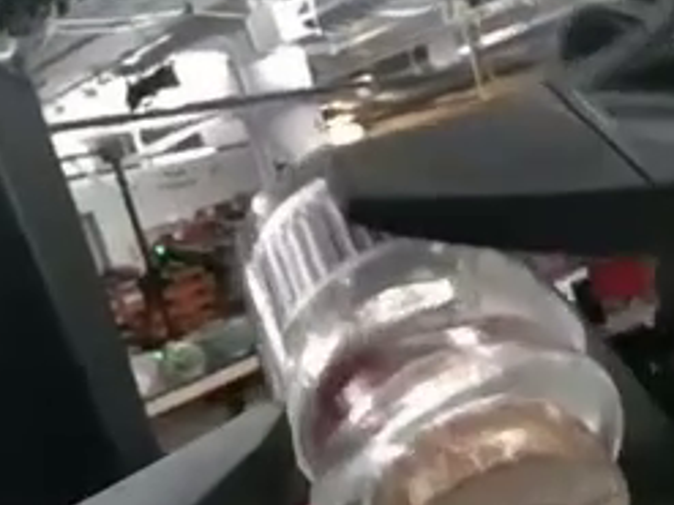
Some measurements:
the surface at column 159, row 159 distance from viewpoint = 5.54 meters
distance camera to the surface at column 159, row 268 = 4.97 meters
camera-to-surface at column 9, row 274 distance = 1.65 meters
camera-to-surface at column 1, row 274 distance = 1.65 meters
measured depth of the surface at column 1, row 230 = 1.64 meters
